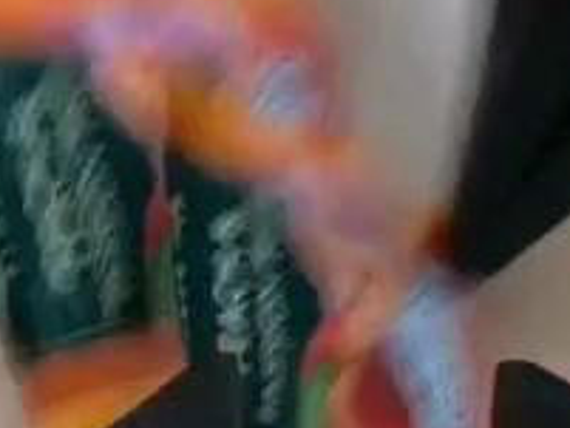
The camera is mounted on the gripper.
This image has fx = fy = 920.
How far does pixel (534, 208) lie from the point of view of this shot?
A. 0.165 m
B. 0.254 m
A.
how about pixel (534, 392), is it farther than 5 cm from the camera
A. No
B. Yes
B.
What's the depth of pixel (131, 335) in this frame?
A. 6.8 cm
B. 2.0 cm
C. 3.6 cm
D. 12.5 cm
D.
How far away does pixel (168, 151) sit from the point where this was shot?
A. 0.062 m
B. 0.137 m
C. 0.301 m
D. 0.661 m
B.
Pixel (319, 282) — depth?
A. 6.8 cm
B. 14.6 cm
B.
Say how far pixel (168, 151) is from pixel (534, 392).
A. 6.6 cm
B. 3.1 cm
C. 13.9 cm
A.
